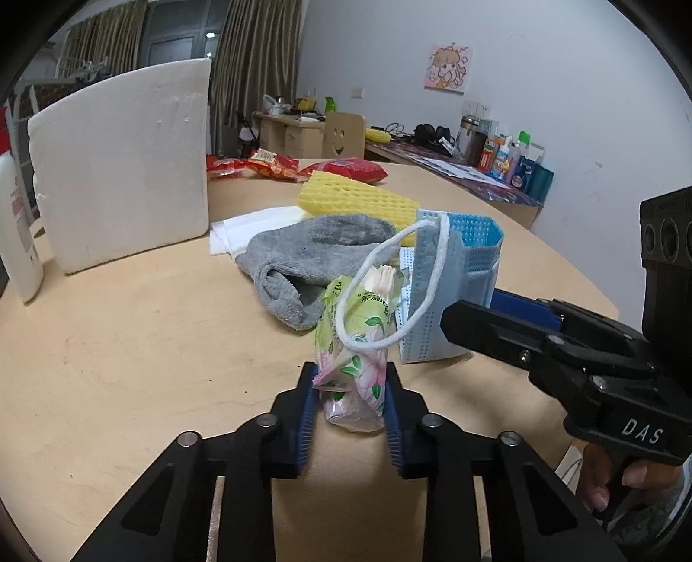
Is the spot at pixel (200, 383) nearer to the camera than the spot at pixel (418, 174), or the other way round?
the spot at pixel (200, 383)
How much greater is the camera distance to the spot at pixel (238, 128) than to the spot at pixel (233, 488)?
2.288 m behind.
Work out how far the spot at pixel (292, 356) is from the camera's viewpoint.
Depth: 0.139 m.
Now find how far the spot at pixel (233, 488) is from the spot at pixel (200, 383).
0.080 m or so.
